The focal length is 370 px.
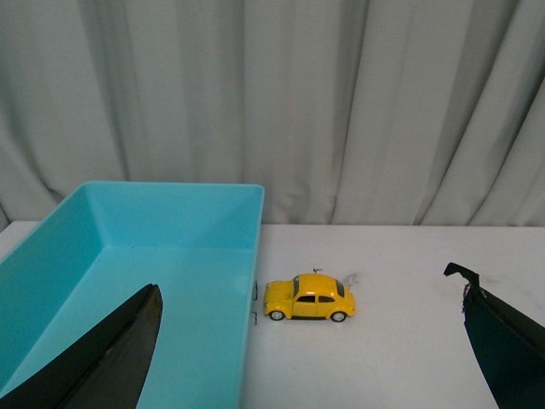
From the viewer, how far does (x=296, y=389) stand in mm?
353

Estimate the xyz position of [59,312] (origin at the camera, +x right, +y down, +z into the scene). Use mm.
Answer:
(-246, 124, 426)

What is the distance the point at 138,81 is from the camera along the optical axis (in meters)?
0.45

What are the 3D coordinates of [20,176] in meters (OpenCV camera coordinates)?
(-0.360, -0.040, 0.528)

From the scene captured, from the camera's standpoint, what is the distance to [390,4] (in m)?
0.39

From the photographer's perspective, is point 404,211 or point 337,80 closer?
point 337,80

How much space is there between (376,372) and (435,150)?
0.983 ft

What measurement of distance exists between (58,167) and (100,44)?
7.73 inches

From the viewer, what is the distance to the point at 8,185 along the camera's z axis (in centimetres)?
54.3

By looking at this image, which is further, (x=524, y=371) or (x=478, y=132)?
(x=478, y=132)

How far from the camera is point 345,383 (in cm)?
36.1

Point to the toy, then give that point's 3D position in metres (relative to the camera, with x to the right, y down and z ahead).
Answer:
(309, 299), at (0.041, 0.105, 0.412)

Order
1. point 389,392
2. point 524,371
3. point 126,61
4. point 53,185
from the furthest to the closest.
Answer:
point 53,185
point 126,61
point 389,392
point 524,371

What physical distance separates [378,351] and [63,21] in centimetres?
49.4

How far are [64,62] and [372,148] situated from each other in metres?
0.39

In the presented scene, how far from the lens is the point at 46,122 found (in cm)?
48.7

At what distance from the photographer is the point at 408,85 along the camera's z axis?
17.61 inches

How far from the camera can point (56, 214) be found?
432 millimetres
